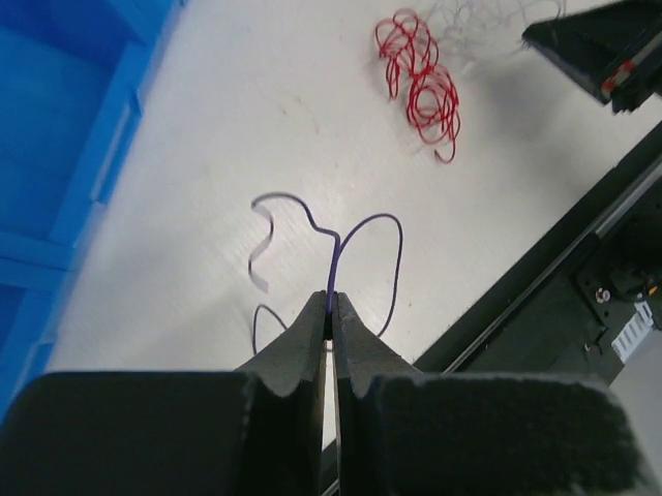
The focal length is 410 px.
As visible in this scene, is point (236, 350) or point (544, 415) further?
point (236, 350)

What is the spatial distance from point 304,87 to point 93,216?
0.188 meters

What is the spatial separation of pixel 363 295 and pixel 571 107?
309mm

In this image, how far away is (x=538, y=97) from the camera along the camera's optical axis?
41.1 cm

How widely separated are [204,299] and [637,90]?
33.7 cm

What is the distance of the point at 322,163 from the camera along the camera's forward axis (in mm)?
331

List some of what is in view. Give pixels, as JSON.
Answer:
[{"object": "wire", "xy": [334, 259]}]

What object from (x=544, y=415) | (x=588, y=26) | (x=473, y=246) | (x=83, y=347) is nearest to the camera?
(x=544, y=415)

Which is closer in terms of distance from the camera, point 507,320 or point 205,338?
point 205,338

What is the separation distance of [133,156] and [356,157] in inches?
6.71

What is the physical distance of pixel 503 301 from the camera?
38.5 cm

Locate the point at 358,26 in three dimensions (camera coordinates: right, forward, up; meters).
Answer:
(0.022, 0.349, 0.198)

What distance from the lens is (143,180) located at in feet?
0.941

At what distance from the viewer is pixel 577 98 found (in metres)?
0.429

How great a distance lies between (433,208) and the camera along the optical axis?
1.193 feet

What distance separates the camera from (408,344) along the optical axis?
0.347m

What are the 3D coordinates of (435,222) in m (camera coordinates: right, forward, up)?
(0.092, 0.363, 0.028)

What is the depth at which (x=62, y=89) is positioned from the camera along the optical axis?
27.0 cm
